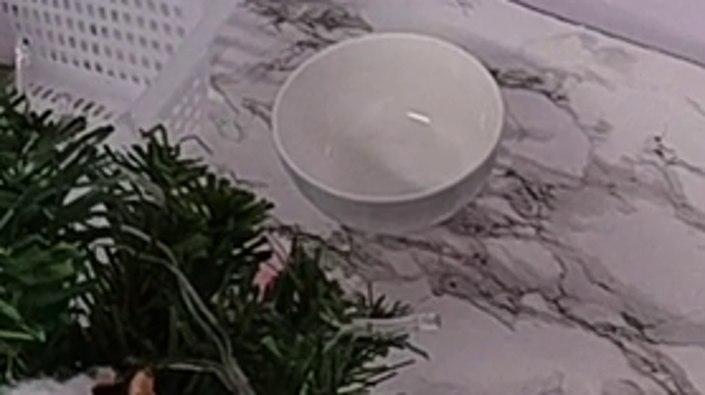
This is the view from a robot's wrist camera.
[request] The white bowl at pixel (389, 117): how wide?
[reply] Looks like 11.5cm.
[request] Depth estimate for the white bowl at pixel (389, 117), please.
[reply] Approximately 48.2cm.
